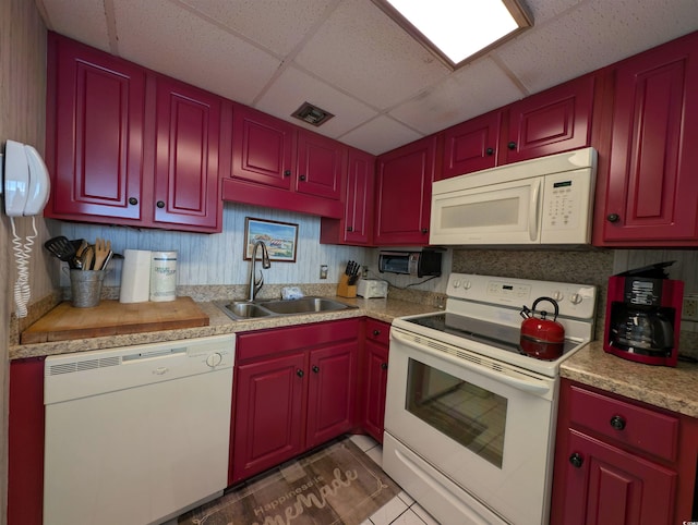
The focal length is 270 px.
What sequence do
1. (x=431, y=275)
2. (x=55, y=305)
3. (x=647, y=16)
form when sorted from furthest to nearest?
(x=431, y=275) > (x=55, y=305) > (x=647, y=16)

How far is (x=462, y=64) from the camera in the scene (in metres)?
1.16

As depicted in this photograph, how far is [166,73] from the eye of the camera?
135cm

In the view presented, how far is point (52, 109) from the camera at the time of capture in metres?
1.15

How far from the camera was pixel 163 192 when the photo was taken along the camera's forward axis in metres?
1.39

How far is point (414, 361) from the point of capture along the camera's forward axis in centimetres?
146

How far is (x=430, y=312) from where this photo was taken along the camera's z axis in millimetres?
1852

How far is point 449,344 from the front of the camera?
1.26m

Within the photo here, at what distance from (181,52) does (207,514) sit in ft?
6.98

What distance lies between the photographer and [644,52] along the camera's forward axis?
106cm

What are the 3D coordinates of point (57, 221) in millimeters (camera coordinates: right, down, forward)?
(-1482, -208, 1357)

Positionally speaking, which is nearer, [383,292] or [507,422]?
[507,422]

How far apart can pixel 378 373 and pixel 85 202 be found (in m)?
1.77

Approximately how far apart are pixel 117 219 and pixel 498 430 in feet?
6.48

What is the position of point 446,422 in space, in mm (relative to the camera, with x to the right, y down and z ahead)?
(478, 783, 1310)

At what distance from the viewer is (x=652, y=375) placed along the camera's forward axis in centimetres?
91

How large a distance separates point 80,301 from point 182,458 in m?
0.87

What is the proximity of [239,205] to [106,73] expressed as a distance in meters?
0.89

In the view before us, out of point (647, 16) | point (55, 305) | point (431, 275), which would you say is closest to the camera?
point (647, 16)

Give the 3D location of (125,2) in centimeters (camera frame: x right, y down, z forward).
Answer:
(-80, -93, 96)

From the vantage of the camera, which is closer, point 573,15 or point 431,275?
point 573,15

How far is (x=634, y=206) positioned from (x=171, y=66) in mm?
2145

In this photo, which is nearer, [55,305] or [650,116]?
[650,116]
